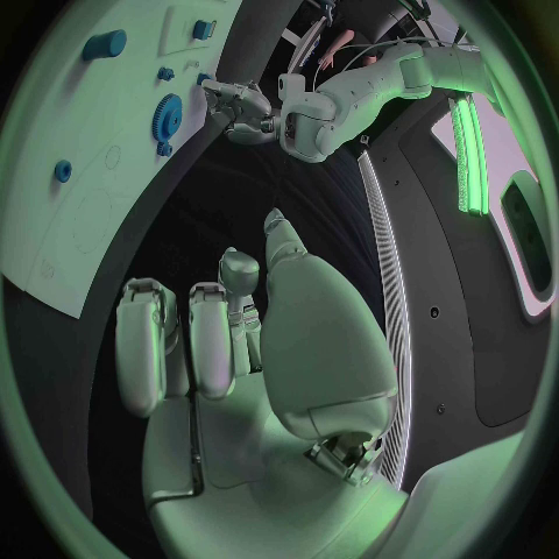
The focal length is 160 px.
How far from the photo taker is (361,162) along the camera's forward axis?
7.579ft

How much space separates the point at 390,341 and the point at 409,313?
27.0 centimetres

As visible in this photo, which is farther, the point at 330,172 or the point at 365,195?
the point at 365,195

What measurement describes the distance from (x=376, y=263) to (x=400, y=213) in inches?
24.47

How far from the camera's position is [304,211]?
39.61 inches

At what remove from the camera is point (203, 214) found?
2.068ft

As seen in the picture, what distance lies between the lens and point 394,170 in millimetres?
1615

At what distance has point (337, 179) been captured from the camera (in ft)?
4.841

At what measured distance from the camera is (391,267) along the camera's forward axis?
134.2 centimetres

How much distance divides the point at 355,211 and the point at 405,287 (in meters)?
0.801

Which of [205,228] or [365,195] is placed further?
[365,195]

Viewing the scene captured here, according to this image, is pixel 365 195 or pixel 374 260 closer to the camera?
pixel 374 260

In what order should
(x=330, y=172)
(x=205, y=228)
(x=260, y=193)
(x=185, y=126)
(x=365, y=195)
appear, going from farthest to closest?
1. (x=365, y=195)
2. (x=330, y=172)
3. (x=260, y=193)
4. (x=205, y=228)
5. (x=185, y=126)

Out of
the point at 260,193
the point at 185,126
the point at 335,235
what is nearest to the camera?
the point at 185,126

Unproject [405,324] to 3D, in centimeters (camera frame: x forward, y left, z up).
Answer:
(106.2, -113.2, -31.1)

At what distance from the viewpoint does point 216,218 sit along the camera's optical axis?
0.661 meters

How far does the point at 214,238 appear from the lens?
0.640 metres

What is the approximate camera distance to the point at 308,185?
112.0 cm

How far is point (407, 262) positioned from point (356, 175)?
1389 millimetres

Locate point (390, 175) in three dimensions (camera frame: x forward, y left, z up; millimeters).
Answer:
(1667, -1623, 1173)

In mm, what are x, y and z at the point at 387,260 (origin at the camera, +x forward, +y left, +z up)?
(1408, -1184, 163)

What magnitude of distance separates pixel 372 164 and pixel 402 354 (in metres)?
2.386

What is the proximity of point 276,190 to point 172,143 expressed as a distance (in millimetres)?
775
